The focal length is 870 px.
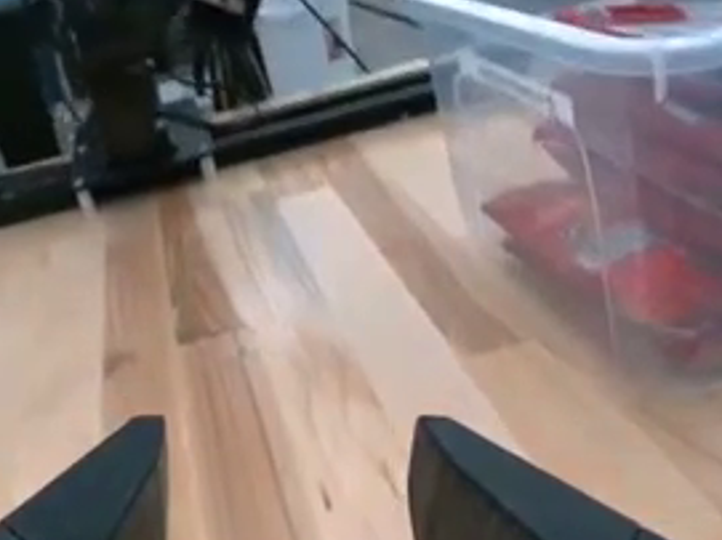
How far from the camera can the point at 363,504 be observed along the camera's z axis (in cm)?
34.0

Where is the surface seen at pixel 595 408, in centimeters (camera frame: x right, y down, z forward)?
(9.4, 5.8, 37.5)

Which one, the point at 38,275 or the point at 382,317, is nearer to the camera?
the point at 382,317

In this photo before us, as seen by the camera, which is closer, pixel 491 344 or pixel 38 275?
pixel 491 344

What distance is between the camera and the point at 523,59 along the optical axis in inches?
14.79

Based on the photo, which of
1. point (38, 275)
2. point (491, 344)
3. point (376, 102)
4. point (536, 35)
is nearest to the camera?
point (536, 35)

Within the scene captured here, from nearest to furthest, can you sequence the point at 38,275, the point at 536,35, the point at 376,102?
the point at 536,35, the point at 38,275, the point at 376,102

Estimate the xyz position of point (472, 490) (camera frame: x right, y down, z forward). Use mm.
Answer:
(10, 22, 86)

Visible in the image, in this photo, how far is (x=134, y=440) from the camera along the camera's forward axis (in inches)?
3.66

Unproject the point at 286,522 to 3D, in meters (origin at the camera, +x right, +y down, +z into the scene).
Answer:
(-0.030, 0.100, 0.335)

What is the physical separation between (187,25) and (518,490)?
0.56 m

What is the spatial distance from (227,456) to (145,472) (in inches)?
11.88

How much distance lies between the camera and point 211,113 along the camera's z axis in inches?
29.66

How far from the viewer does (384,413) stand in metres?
0.39

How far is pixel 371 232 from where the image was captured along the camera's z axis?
0.56 m

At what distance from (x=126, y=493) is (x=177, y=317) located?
1.408ft

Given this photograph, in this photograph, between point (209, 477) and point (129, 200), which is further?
point (129, 200)

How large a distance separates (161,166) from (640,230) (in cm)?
47.0

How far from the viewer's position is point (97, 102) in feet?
2.23

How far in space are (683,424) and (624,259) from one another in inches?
2.68

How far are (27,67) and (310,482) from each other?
0.88m

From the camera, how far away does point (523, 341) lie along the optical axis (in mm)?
426

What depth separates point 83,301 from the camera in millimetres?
540
